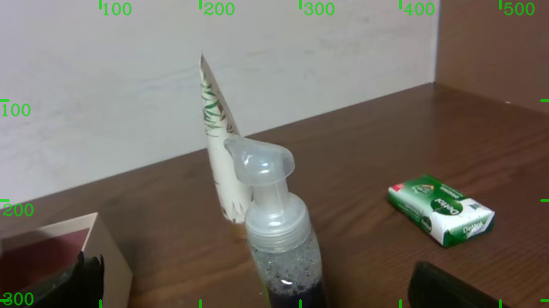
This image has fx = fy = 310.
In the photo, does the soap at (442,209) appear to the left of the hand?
no
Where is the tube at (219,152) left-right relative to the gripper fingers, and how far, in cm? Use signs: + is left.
3.7
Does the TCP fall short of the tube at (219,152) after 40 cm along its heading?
no
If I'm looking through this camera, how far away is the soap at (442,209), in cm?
30.7
